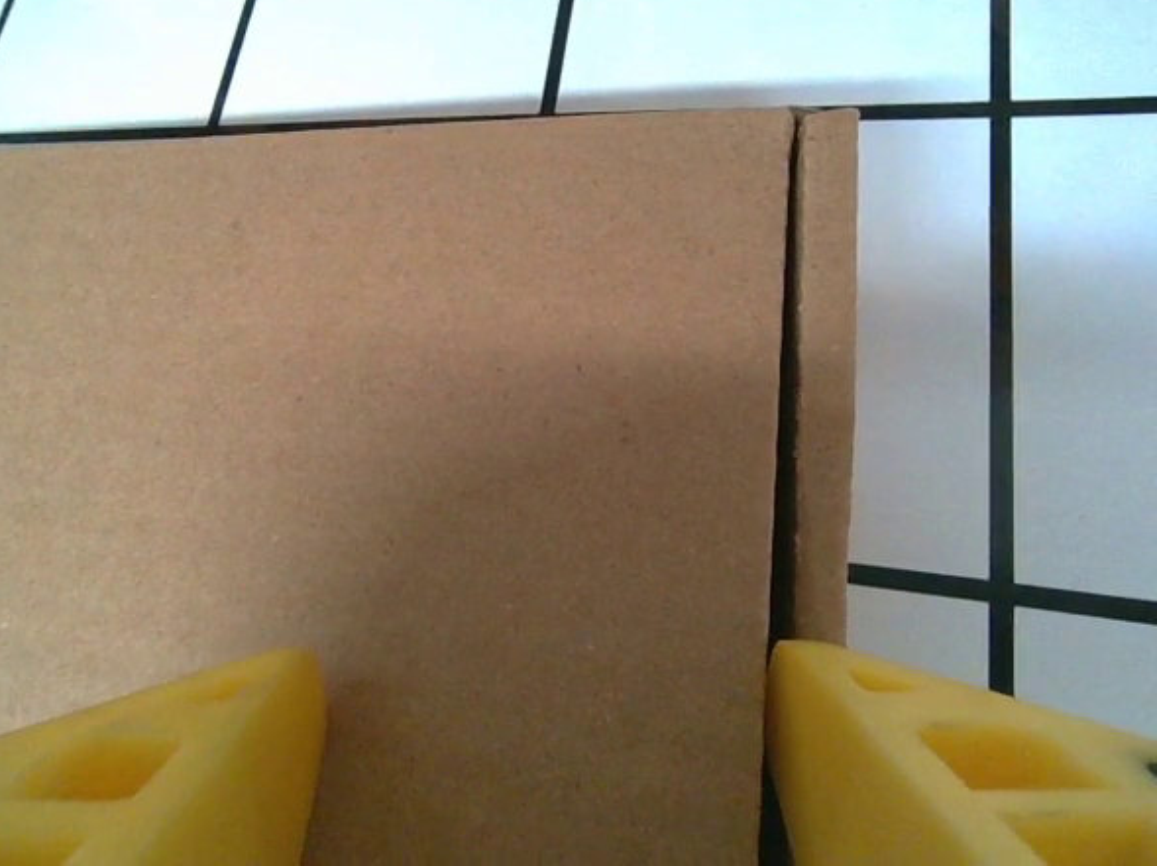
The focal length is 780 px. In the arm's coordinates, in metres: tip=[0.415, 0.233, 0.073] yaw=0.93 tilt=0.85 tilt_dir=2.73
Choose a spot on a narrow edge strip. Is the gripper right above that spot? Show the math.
Narrow edge strip: pixel (824, 356)
Spot straight below the gripper: (545, 689)
Gap right in the picture ≈ 0.038 m
Gap up in the picture ≈ 0.042 m
Picture right, in the arm's axes = (cos(yaw), sin(yaw)) = (cos(0.93), sin(0.93)) = (0.598, 0.802)
Picture up, in the arm's axes = (-sin(yaw), cos(yaw)) = (-0.802, 0.598)
Move = gap right × picture right + gap up × picture up = 0.038 × (0.598, 0.802) + 0.042 × (-0.802, 0.598) = (-0.011, 0.056) m
Target = tip + move = (0.415, 0.233) + (-0.011, 0.056) = (0.404, 0.289) m
Distance to move = √((-0.011)² + 0.056²) = 0.057 m
Lined up (within 0.02 m)? 0.057 ≥ 0.02, so no
